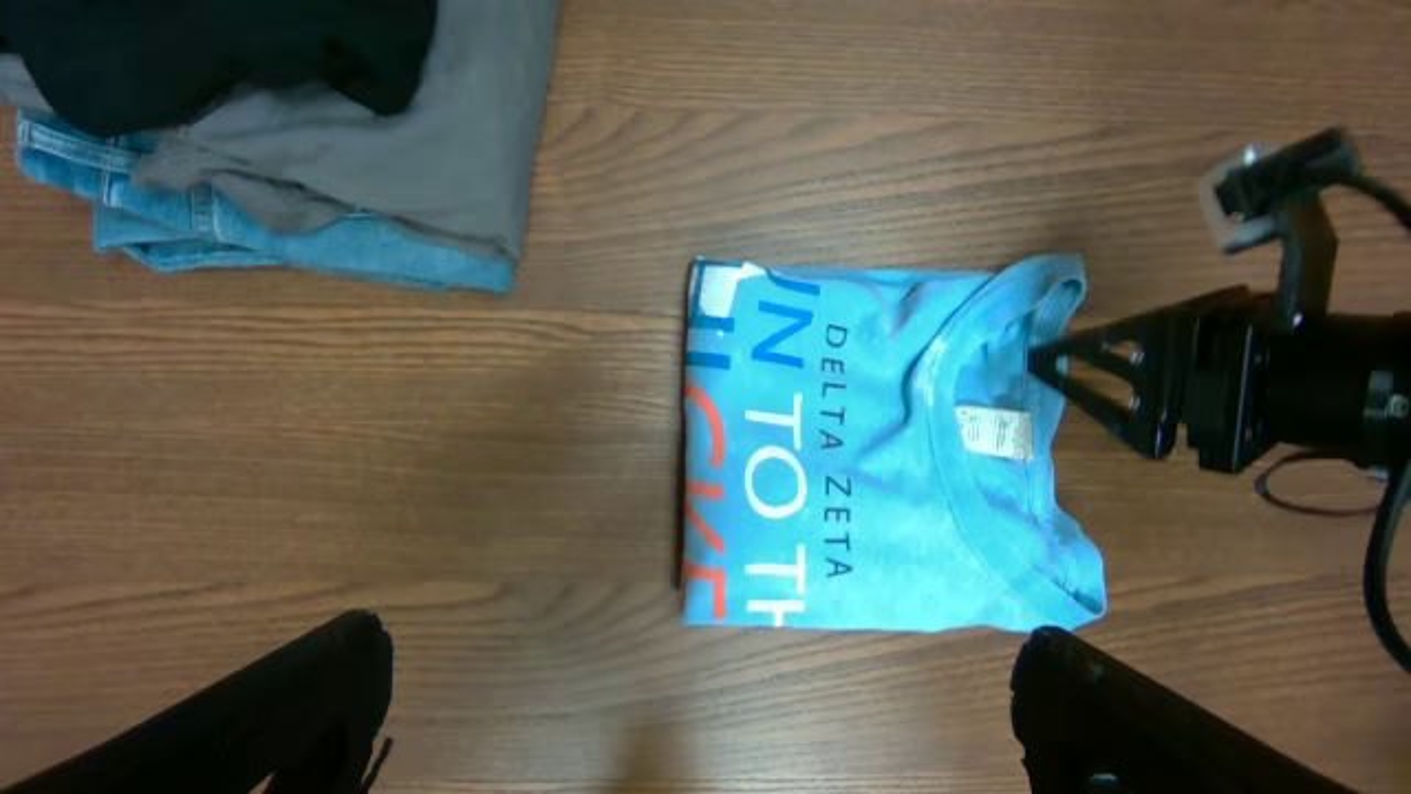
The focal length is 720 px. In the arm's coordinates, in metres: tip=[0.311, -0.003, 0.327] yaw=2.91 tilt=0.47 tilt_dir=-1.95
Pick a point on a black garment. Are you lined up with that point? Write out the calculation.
Black garment: at (135, 62)
Where the gripper would land: (664, 459)
Gap right in the image: about -0.230 m
Gap up in the image: about 0.176 m
Image right, in the arm's axes = (cos(yaw), sin(yaw)) = (cos(2.91), sin(2.91)) = (-0.973, 0.230)
Image up, in the arm's axes = (-sin(yaw), cos(yaw)) = (-0.230, -0.973)
Move = gap right * image right + gap up * image up = -0.230 * (-0.973, 0.230) + 0.176 * (-0.230, -0.973) = (0.183, -0.224) m
New position = tip + move = (0.311, -0.003) + (0.183, -0.224) = (0.494, -0.227) m
Distance to move = sqrt(0.183^2 + (-0.224)^2) = 0.289 m
Lined up (within 0.02 m)? 0.289 >= 0.02, so no
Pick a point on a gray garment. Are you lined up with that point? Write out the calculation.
Gray garment: at (305, 157)
Where the gripper would land: (664, 459)
Gap right in the image: about -0.176 m
Gap up in the image: about 0.151 m
Image right, in the arm's axes = (cos(yaw), sin(yaw)) = (cos(2.91), sin(2.91)) = (-0.973, 0.230)
Image up, in the arm's axes = (-sin(yaw), cos(yaw)) = (-0.230, -0.973)
Move = gap right * image right + gap up * image up = -0.176 * (-0.973, 0.230) + 0.151 * (-0.230, -0.973) = (0.137, -0.187) m
New position = tip + move = (0.311, -0.003) + (0.137, -0.187) = (0.448, -0.190) m
Distance to move = sqrt(0.137^2 + (-0.187)^2) = 0.232 m
Lined up (within 0.02 m)? 0.232 >= 0.02, so no
